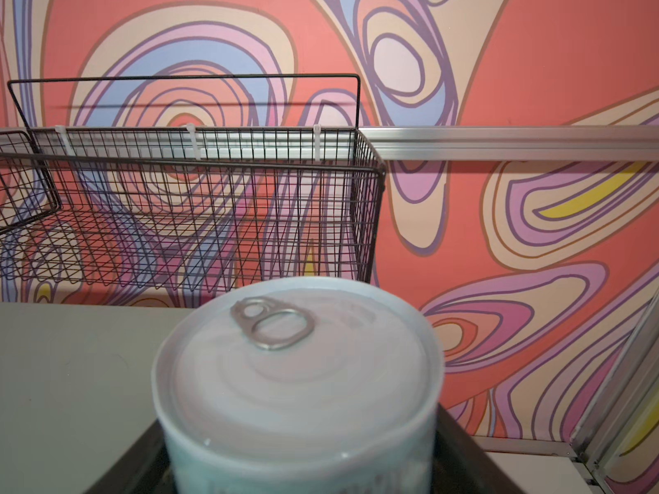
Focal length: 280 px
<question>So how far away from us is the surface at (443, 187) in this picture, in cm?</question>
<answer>Roughly 35.3cm.</answer>
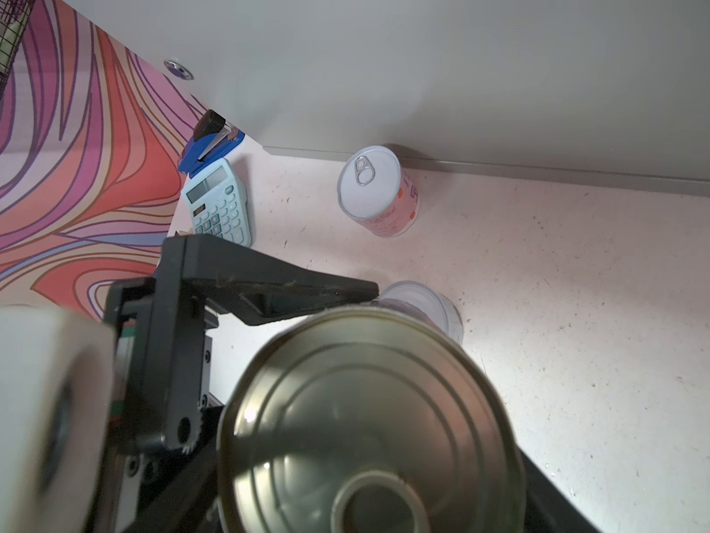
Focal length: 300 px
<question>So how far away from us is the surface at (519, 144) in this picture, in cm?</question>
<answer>Roughly 24.1cm.</answer>
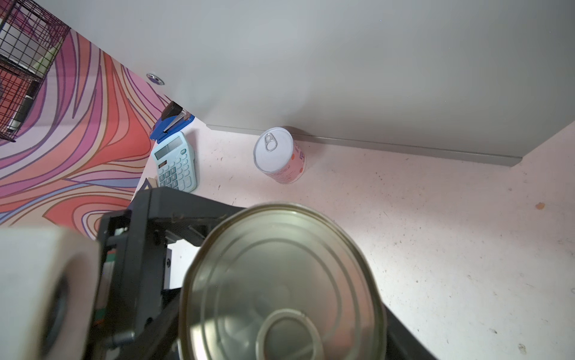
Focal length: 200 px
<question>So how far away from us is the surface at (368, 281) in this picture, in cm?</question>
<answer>Roughly 7.2cm.</answer>
